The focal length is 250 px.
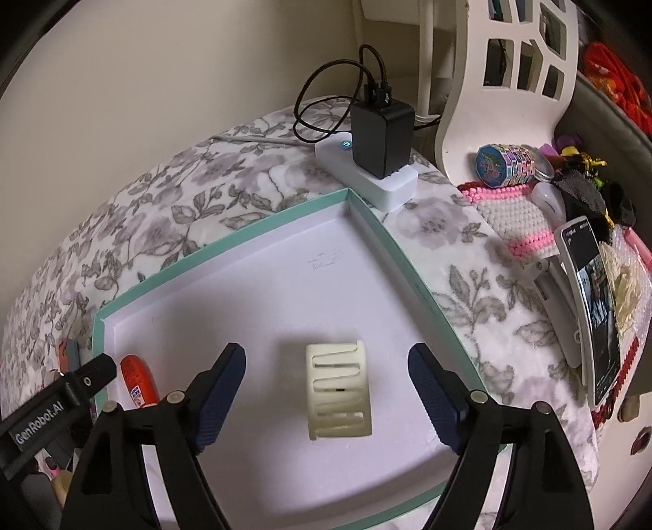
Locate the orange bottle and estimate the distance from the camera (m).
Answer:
(137, 383), 0.149 m

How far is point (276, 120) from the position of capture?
352mm

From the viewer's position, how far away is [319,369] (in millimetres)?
119

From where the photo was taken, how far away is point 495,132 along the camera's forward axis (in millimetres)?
215

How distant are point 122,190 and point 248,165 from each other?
29.3cm

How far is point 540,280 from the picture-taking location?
173 mm

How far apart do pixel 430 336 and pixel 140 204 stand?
0.42 meters

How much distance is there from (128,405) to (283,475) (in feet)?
0.52

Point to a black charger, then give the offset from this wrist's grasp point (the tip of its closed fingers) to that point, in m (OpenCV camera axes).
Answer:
[377,155], offset (0.043, -0.141, 0.059)

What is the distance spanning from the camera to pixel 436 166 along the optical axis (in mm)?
281

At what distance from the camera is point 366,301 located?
0.18 meters

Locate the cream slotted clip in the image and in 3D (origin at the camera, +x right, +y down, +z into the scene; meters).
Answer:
(338, 391), at (0.007, 0.054, 0.113)

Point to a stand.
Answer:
(558, 311)

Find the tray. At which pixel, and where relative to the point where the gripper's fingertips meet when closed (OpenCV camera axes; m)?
[245,239], offset (-0.069, -0.072, 0.074)

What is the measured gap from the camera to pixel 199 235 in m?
0.24

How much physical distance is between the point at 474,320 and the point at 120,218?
484mm

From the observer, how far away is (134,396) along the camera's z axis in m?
0.14

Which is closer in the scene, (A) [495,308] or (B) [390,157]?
(A) [495,308]

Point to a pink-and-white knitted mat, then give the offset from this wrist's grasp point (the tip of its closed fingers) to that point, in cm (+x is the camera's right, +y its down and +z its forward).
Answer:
(518, 216), offset (22.8, -11.2, 9.5)

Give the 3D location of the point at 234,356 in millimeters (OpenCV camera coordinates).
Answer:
(-38, 32, 98)

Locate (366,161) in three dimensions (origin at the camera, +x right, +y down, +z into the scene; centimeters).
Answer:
(3.7, -10.7, 20.6)

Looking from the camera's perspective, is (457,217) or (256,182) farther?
(256,182)

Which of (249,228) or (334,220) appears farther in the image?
(334,220)
